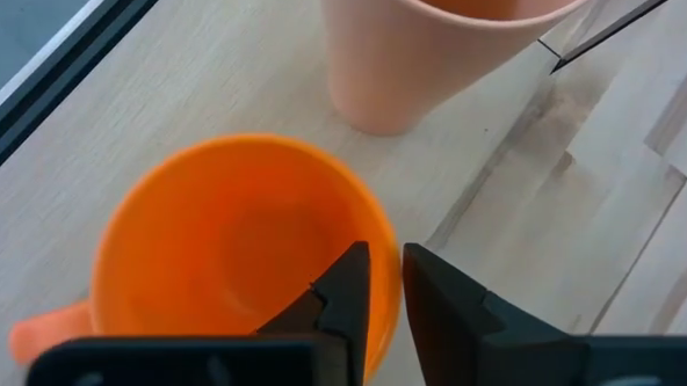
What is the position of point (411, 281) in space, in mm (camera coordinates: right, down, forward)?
(17, 22, 92)

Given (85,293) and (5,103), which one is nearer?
(85,293)

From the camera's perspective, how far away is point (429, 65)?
10.1cm

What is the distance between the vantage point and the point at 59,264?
185 millimetres

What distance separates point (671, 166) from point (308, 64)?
0.271 m

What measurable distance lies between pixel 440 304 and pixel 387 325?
0.039m

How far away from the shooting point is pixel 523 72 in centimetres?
21.6

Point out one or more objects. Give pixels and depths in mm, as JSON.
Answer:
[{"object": "orange mug", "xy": [229, 253], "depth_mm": 151}]

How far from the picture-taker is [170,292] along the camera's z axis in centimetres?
12.7

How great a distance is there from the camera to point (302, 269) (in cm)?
15.9

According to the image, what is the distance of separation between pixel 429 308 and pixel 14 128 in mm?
252

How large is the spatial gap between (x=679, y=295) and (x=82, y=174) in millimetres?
383

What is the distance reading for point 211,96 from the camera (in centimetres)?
19.9

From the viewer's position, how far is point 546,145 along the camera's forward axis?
26.1 centimetres

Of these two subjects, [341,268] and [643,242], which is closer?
[341,268]

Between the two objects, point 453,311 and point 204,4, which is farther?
point 204,4

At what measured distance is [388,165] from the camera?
0.671 feet

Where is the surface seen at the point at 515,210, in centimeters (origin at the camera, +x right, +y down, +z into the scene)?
(11.8, 1.2, 25.4)
